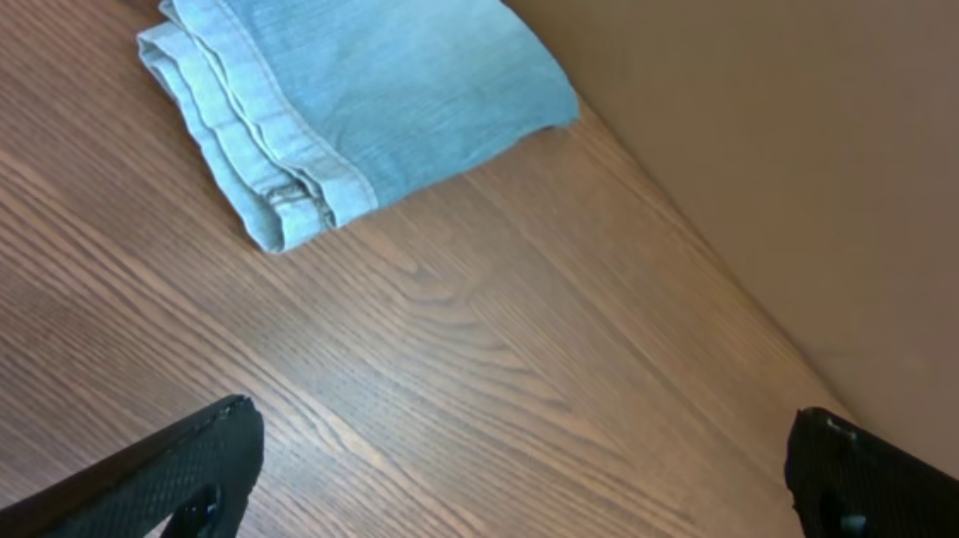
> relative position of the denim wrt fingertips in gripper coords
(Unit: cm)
Left by 13cm, up by 0cm, forward by 34cm.
